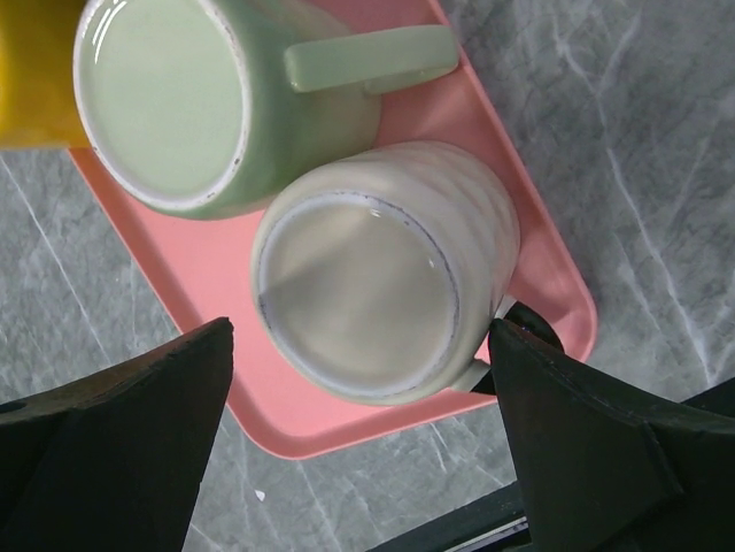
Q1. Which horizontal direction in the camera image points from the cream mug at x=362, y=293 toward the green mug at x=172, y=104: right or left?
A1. Left.

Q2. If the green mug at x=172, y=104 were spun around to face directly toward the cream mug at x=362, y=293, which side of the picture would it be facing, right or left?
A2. Right.

